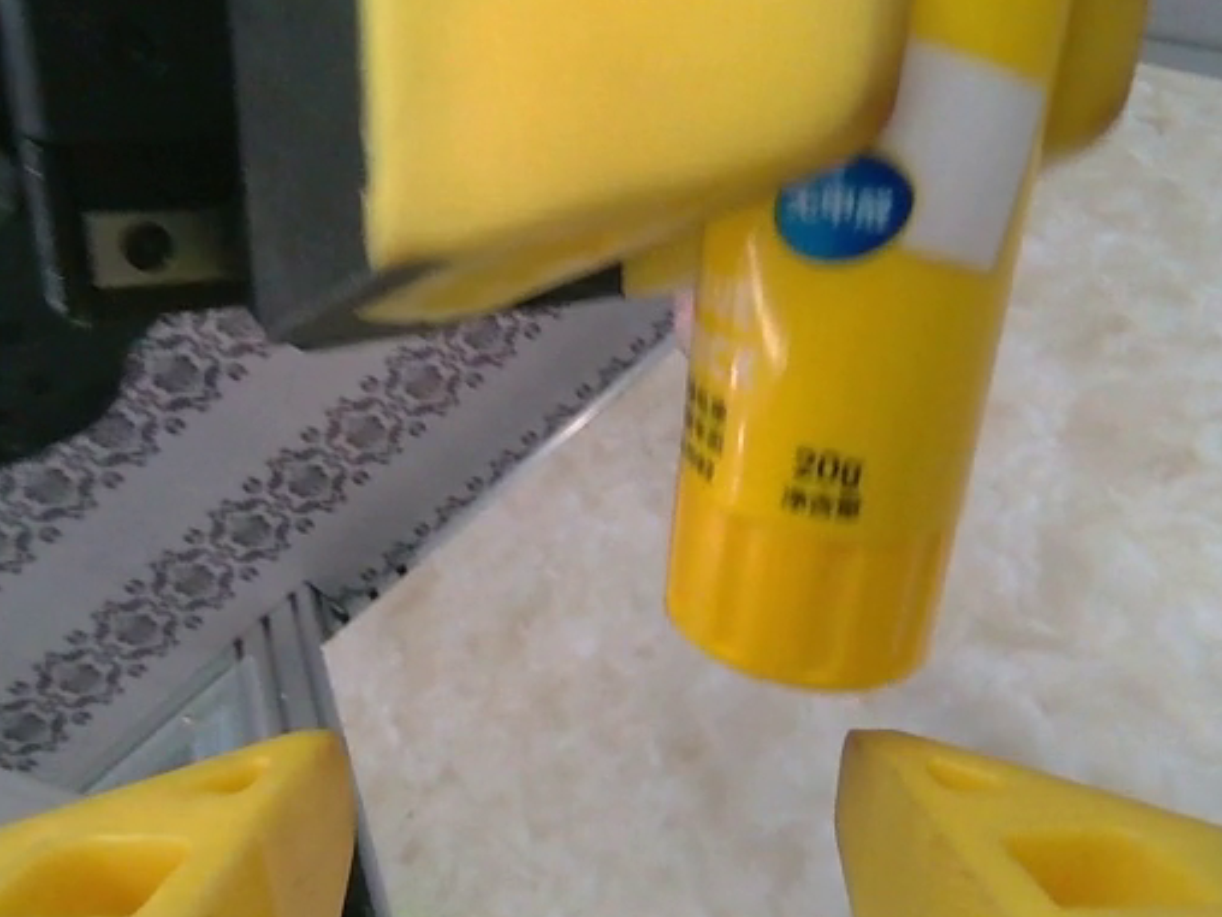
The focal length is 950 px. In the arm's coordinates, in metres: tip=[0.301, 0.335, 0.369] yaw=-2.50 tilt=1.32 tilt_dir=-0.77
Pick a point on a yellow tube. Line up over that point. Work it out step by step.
Yellow tube: pixel (847, 294)
Going straight down, the gripper lands: below the picture
Error right in the picture ≈ 0.041 m
Error up in the picture ≈ 0.011 m
Picture right, in the arm's axes = (cos(yaw), sin(yaw)) = (cos(-2.50), sin(-2.50)) = (-0.801, -0.598)
Picture up, in the arm's axes = (-sin(yaw), cos(yaw)) = (0.598, -0.801)
Move = error right · picture right + error up · picture up = 0.041 · (-0.801, -0.598) + 0.011 · (0.598, -0.801) = (-0.026, -0.033) m
Goal = tip + move = (0.301, 0.335) + (-0.026, -0.033) = (0.275, 0.302) m
Length of the move = √((-0.026)² + (-0.033)²) = 0.042 m
Lined up before moving (within 0.02 m)? 0.042 ≥ 0.02, so no
